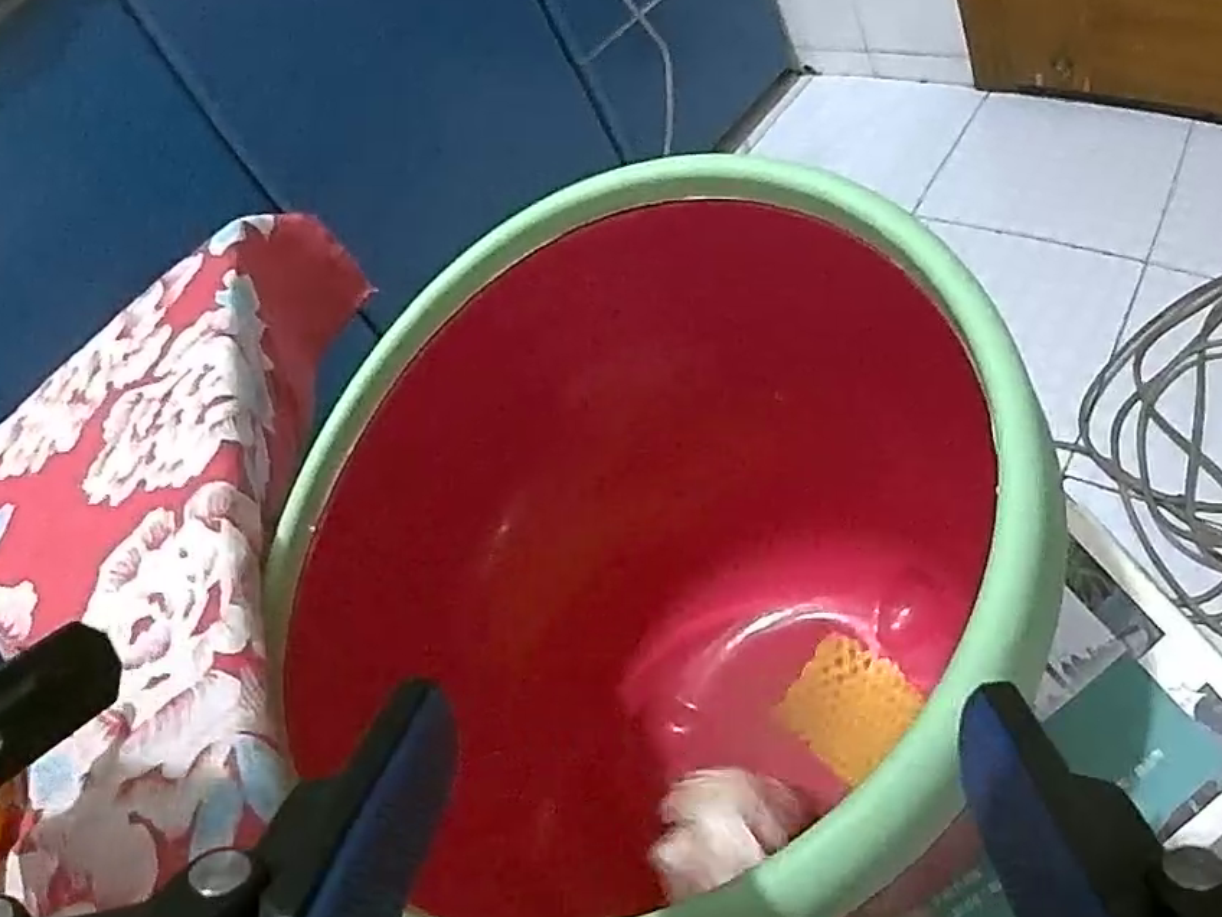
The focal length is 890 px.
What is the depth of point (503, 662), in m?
0.37
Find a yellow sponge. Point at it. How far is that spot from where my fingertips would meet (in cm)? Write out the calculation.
Where the fingertips would meet: at (720, 708), depth ~ 12.9 cm
Yellow sponge: at (850, 702), depth ~ 42.1 cm
Ahead = object depth - fingertip depth = 42.1 - 12.9 = 29.2 cm
Right of the fingertips ~ 6.7 cm
Down from the fingertips ~ 8.1 cm
Straight-line distance = sqrt(ahead**2 + right**2 + down**2) = sqrt(29.2**2 + 6.7**2 + 8.1**2) = 31.0 cm
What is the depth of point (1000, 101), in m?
1.12
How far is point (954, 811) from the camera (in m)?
0.16
